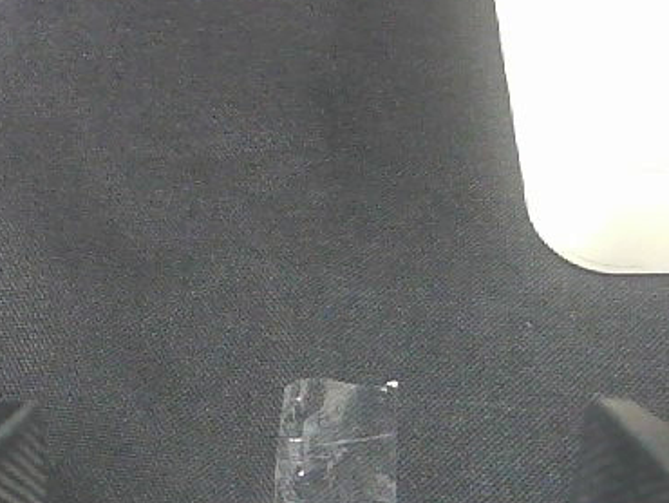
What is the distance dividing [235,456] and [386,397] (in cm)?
6.0

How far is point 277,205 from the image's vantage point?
38.8 centimetres

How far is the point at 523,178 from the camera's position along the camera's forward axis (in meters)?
0.394

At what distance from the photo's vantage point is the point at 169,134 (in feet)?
1.341

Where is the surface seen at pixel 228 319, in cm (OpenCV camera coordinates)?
(-4.2, 2.7, 36.0)

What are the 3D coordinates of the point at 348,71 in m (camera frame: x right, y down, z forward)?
(0.006, -0.086, 0.428)

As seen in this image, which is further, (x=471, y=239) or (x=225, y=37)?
(x=225, y=37)

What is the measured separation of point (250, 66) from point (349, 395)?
0.174 m

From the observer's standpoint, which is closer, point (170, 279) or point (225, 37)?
point (170, 279)

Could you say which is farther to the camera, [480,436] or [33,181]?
[33,181]

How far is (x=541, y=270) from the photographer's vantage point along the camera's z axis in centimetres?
37.1

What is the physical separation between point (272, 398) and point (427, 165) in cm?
12.7

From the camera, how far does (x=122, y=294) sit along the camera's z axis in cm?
36.6

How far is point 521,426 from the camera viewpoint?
0.337 meters

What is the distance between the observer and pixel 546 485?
32.6cm

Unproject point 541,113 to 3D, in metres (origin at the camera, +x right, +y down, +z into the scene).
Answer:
(0.080, -0.054, 0.353)

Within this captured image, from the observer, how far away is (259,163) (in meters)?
0.400

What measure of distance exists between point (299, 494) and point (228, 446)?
3.2cm

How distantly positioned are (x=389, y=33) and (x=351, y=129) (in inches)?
2.47

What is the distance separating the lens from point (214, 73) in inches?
16.85

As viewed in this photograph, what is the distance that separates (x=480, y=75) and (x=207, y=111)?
129mm
